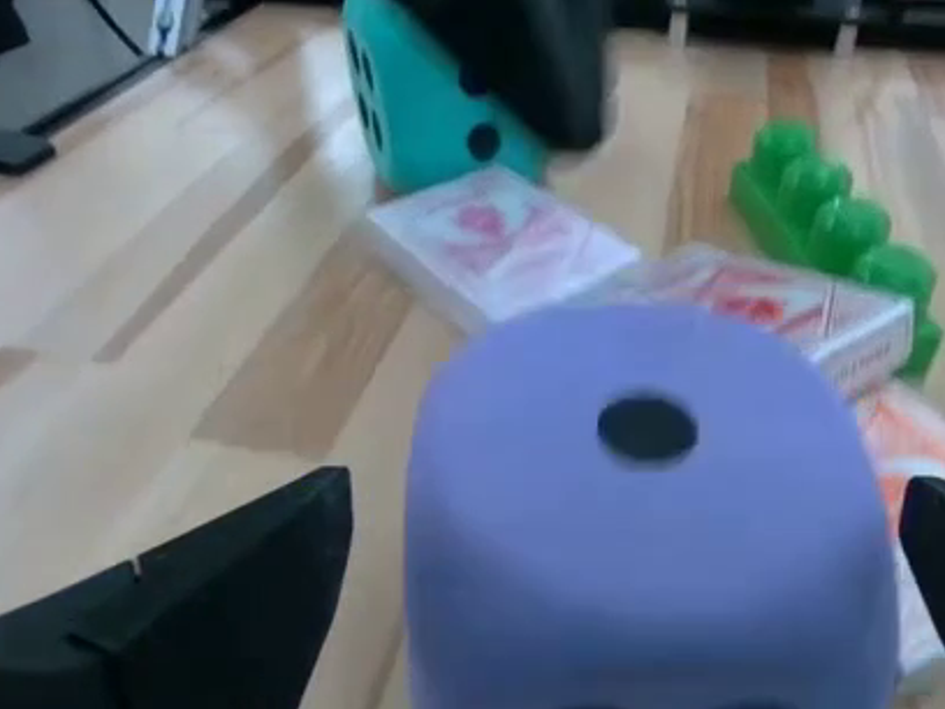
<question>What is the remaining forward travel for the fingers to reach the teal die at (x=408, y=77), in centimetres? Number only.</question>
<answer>22.5</answer>
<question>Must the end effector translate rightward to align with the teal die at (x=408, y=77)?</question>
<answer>no</answer>
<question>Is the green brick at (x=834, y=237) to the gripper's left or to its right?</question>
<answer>right</answer>
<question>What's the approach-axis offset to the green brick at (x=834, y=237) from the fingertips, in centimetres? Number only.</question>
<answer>16.6</answer>
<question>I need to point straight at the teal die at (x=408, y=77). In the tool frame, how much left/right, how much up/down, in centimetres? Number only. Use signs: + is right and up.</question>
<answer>-7.2, 6.1</answer>
